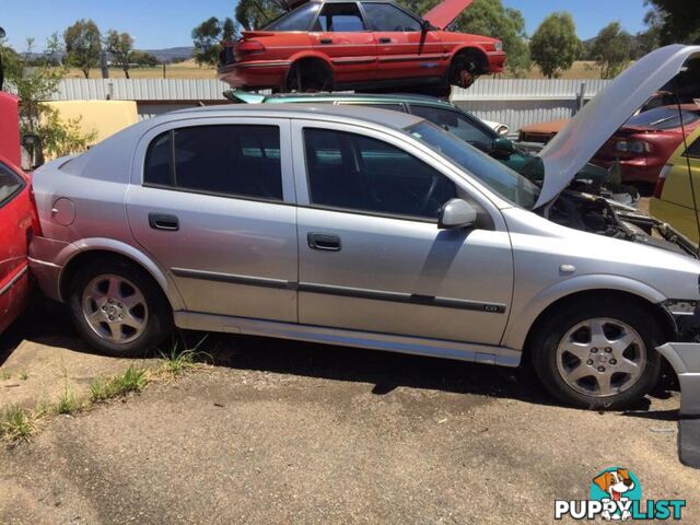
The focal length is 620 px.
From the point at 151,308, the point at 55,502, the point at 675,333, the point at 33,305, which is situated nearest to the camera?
the point at 55,502

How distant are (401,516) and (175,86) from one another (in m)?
14.7

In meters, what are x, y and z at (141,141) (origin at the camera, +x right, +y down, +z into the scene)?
(-1.30, -0.76, 3.88)

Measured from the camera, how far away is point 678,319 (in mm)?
3301

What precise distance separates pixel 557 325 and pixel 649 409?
2.46 feet

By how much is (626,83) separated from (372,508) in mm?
2815

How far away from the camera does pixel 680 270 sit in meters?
3.23

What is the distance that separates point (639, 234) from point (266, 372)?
2.41m

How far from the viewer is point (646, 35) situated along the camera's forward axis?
58.9 m

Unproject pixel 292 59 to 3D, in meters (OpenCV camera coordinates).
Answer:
(-0.83, -2.94, 8.99)

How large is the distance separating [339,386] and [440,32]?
7.64 m

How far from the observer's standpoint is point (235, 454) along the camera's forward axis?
10.1ft

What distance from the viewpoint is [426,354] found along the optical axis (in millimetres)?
3547

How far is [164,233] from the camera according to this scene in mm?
3725

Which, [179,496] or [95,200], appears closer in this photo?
[179,496]

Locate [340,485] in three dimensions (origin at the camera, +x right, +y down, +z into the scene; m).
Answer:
(-0.04, 1.02, 2.85)

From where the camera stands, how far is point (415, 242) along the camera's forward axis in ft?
11.1

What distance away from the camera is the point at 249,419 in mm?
3367

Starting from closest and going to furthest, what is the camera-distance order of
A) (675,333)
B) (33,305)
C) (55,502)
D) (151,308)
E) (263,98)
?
1. (55,502)
2. (675,333)
3. (151,308)
4. (33,305)
5. (263,98)

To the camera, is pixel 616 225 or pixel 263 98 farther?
pixel 263 98

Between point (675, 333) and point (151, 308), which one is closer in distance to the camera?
point (675, 333)

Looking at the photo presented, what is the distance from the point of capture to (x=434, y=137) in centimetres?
396

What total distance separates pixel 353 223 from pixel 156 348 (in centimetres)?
162
